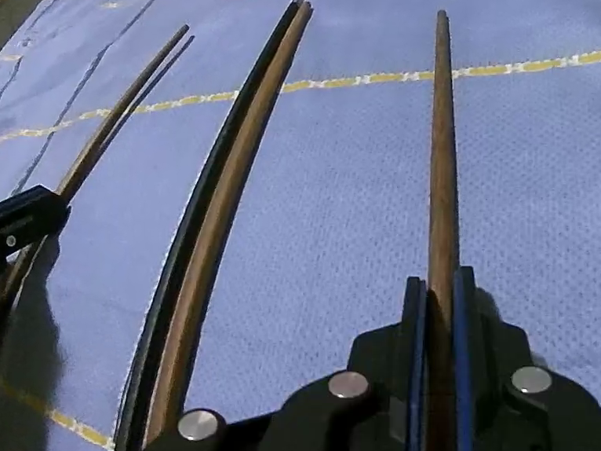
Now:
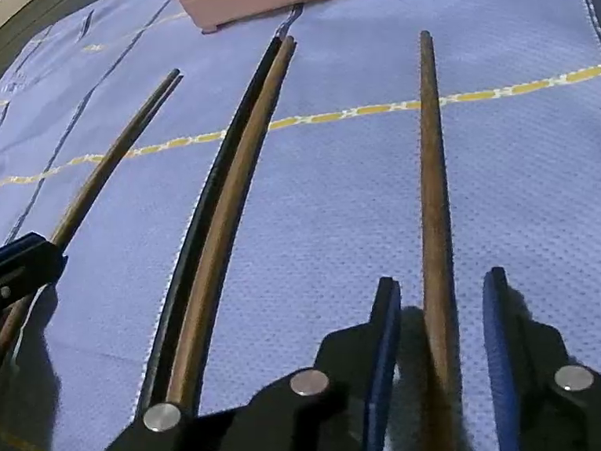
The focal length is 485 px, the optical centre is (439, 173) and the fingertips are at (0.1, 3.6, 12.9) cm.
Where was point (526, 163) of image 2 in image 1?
[534, 135]
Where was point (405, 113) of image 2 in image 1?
[418, 83]
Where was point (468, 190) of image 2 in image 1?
[475, 158]
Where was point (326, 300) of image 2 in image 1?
[329, 256]
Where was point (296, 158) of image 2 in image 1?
[308, 118]
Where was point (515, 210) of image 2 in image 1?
[520, 181]
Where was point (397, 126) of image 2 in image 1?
[409, 93]
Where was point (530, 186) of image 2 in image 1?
[537, 158]
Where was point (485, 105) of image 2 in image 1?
[496, 79]
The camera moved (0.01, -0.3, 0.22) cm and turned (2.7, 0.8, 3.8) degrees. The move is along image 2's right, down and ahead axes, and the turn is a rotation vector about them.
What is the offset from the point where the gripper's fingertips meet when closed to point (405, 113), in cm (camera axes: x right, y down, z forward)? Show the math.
Match in image 1: (418, 83)
Lens distortion: small
Corrected for the turn = (418, 83) rotated by (-2.7, -0.8, -3.8) degrees = (406, 108)
Shift in y = 108 - 113 = -5 px, too small to triangulate
Estimated depth ≈ 18.3 cm
Right of the camera = (x - centre x) × depth / focal length = (405 - 439) × 18.3 / 485 = -1.3 cm
Down from the camera = (y - centre y) × depth / focal length = (113 - 173) × 18.3 / 485 = -2.3 cm
Offset = (right, down, depth) - fingertips = (-1.3, -2.3, 18.3) - (0.1, 3.6, 12.9) = (-1.4, -5.9, 5.4) cm
Between the fingers? no
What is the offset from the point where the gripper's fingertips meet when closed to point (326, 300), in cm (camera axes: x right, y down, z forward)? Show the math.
Match in image 1: (329, 256)
Lens distortion: small
Corrected for the turn = (329, 256) rotated by (-2.7, -0.8, -3.8) degrees = (327, 287)
Shift in y = 287 - 300 = -13 px
Pixels from centre = 287 - 173 = 114 px
Depth = (focal length × move down - pixels from centre × move ahead) / shift = (485 × (-0.3) - 114 × 0.22) / (-13) = (-145.5 - 25.08) / (-13) = -170.58 / (-13) = 13.1 cm
Right of the camera ≈ -3.2 cm
Down from the camera ≈ 3.6 cm
Offset = (right, down, depth) - fingertips = (-3.2, 3.6, 13.1) - (0.1, 3.6, 12.9) = (-3.3, 0.0, 0.2) cm
Between the fingers? maybe
